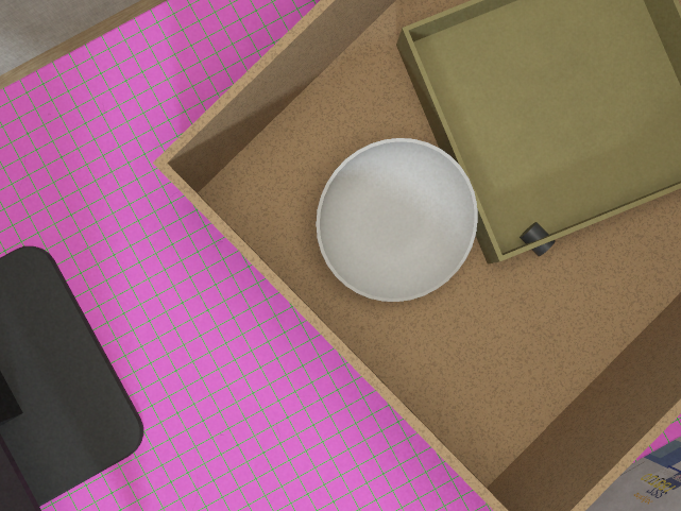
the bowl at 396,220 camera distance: 28.9 inches
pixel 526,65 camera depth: 30.2 inches
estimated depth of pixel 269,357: 29.5 inches
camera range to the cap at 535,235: 29.1 inches
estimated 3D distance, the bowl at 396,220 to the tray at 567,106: 7.8 inches
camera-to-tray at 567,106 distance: 30.2 inches
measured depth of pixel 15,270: 28.9 inches
